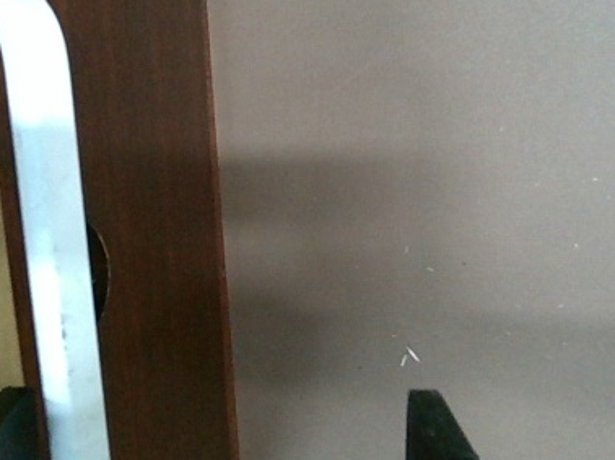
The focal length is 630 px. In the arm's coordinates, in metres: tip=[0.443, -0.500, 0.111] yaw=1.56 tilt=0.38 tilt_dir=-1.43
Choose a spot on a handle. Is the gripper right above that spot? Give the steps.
Handle: at (46, 195)
Where the gripper would land: (339, 285)
Gap right in the picture ≈ -0.022 m
Gap up in the picture ≈ 0.065 m
Picture right, in the arm's axes = (cos(yaw), sin(yaw)) = (cos(1.56), sin(1.56)) = (0.011, 1.000)
Picture up, in the arm's axes = (-sin(yaw), cos(yaw)) = (-1.000, 0.011)
Move = gap right × picture right + gap up × picture up = -0.022 × (0.011, 1.000) + 0.065 × (-1.000, 0.011) = (-0.065, -0.021) m
Goal = tip + move = (0.443, -0.500) + (-0.065, -0.021) = (0.378, -0.521) m
Length of the move = √((-0.065)² + (-0.021)²) = 0.068 m
Lined up (within 0.02 m)? 0.068 ≥ 0.02, so no
